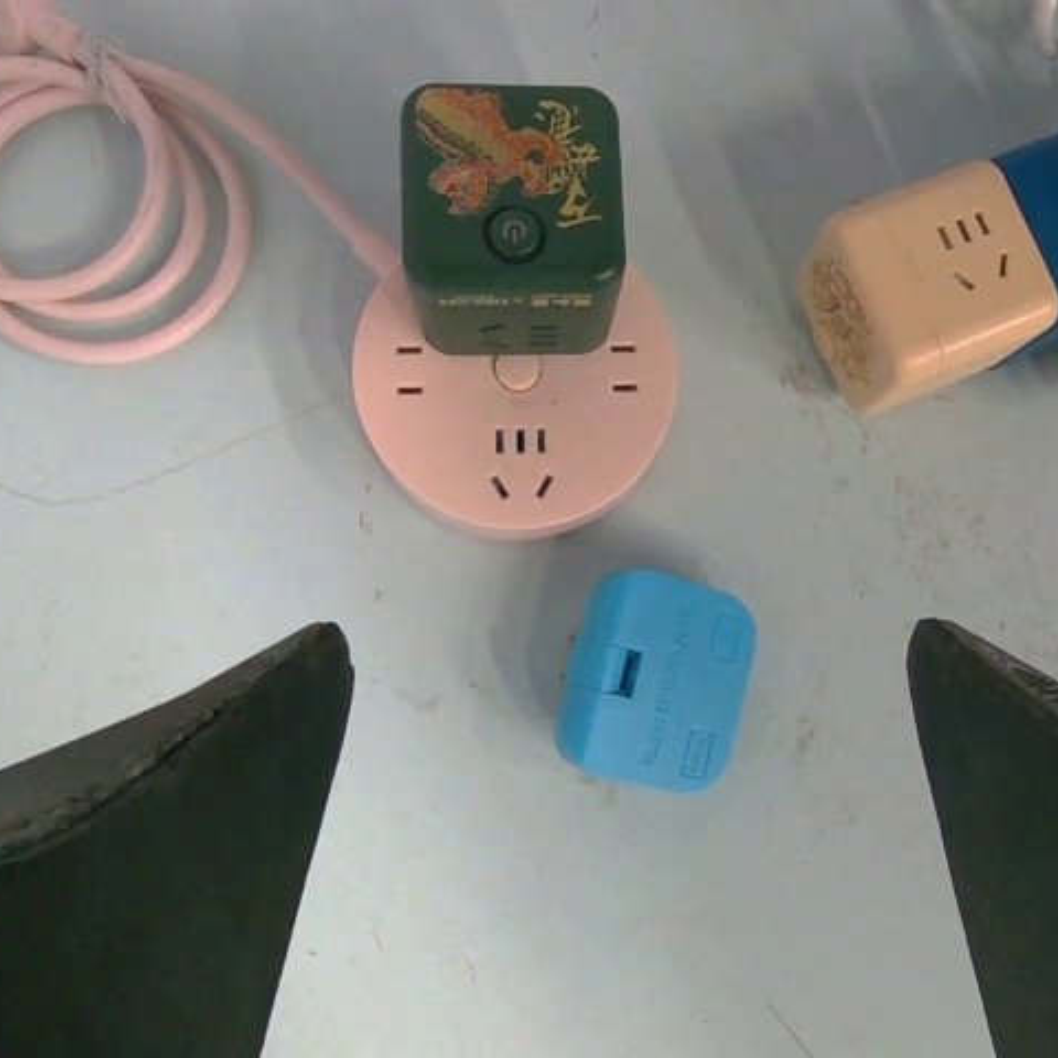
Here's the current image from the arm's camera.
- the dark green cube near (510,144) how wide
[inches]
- About 2 in.
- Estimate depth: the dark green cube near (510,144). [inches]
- Depth: 10 in.
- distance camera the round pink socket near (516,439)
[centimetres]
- Close to 29 cm.
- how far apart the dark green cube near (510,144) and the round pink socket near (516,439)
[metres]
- Straight line: 0.09 m.
